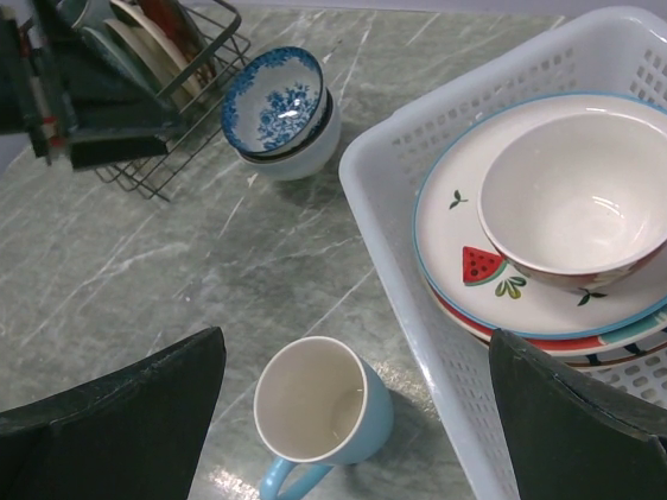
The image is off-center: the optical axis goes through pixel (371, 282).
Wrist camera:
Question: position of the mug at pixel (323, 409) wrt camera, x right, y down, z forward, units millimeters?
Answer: (-39, 104, 383)

